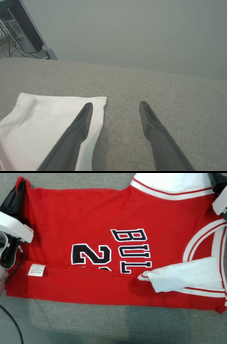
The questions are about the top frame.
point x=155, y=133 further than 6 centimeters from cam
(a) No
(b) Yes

b

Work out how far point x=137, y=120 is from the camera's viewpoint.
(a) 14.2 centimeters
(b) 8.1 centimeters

a

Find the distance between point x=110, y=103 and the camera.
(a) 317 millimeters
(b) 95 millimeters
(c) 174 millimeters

c

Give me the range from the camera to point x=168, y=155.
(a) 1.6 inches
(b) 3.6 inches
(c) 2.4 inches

c

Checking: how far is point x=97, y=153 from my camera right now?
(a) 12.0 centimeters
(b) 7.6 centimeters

a

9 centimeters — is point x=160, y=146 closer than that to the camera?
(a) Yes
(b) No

a

